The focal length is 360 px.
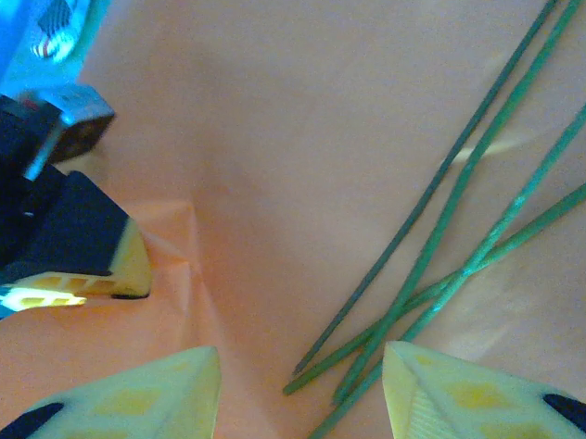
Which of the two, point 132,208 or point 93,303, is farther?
point 132,208

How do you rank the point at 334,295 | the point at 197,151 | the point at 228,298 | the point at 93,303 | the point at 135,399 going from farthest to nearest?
the point at 197,151 > the point at 228,298 > the point at 334,295 > the point at 93,303 > the point at 135,399

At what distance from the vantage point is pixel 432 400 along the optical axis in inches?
2.59

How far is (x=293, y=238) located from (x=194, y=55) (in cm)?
18.3

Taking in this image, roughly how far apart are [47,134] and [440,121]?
19.2cm

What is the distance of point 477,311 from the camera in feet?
0.554

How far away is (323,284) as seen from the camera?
0.209 m

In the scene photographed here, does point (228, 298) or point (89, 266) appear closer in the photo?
point (89, 266)

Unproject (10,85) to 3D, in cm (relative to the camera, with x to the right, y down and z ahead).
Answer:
(-35.5, -16.8, 45.1)

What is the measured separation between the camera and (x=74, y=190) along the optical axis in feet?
0.561

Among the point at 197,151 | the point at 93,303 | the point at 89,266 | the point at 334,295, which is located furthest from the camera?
the point at 197,151

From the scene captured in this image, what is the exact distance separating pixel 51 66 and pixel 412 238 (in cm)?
44.3

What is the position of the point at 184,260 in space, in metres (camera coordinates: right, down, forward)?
(-0.076, 0.029, 0.256)

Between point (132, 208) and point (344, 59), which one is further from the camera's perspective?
point (132, 208)

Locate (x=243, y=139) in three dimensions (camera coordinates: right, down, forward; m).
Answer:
(-0.035, -0.056, 0.255)

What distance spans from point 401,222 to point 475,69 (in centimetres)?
8.9

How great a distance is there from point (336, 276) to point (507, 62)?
14.2 cm

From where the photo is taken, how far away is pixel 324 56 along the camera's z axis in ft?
0.766

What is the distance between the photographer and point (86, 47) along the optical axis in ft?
1.251

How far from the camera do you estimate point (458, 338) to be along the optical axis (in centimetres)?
17.1

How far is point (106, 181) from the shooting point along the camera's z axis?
324mm

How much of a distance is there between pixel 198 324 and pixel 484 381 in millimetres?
205

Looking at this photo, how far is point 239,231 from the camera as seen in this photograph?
0.244 meters
